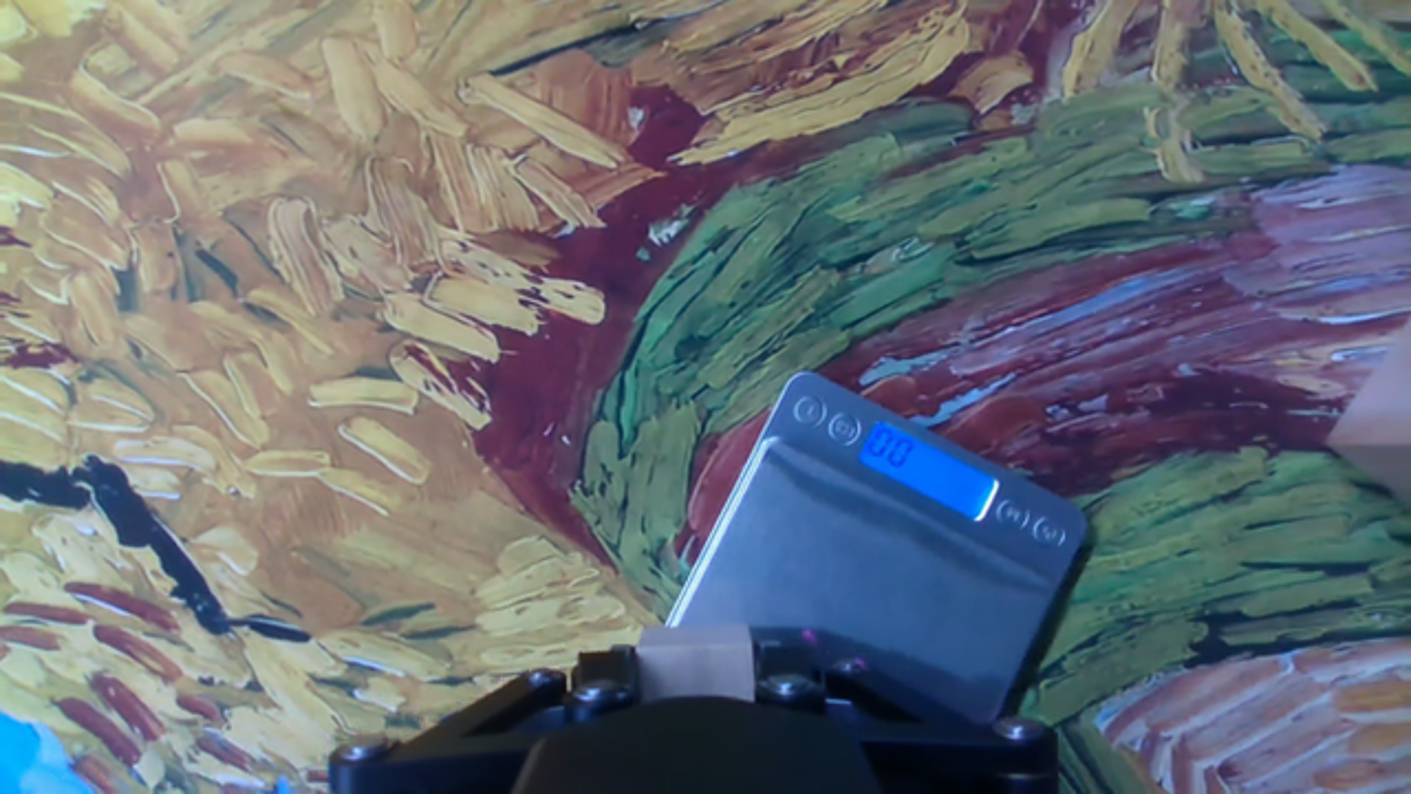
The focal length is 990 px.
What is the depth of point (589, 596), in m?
0.326
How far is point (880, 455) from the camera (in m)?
0.318
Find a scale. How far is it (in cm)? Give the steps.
Location: (894, 548)
Endpoints: (730, 494), (1035, 644)
Span in the image = √((1035 - 730)² + (644 - 494)²) = 340 px
Physical span ≈ 10.6 cm
Distance = focal length · physical span / span in the image = 990 · 10.6 / 340 = 30.9 cm
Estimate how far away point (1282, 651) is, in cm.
32.2
